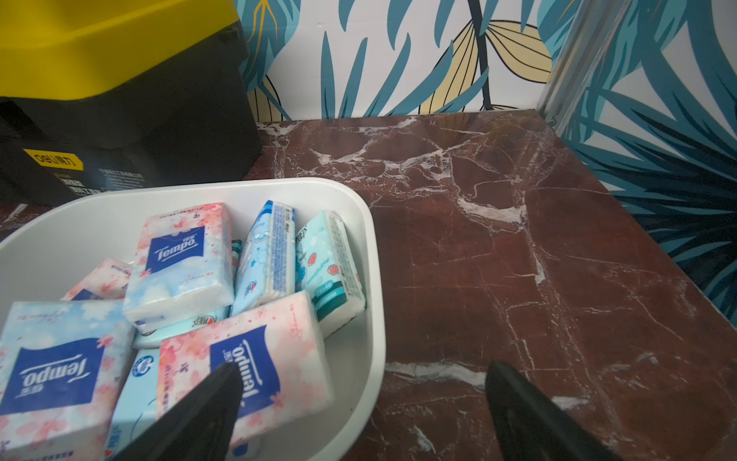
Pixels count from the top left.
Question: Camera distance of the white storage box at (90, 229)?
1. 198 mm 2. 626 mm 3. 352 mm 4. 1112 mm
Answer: 1

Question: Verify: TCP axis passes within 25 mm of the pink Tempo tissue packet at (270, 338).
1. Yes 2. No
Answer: 2

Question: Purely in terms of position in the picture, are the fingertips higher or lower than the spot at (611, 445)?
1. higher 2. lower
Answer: 1

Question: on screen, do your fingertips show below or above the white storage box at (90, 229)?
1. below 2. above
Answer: 1

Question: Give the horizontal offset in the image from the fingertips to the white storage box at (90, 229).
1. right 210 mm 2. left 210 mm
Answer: 2

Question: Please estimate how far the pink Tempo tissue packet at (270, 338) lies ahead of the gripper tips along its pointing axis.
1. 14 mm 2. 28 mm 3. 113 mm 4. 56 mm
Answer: 2

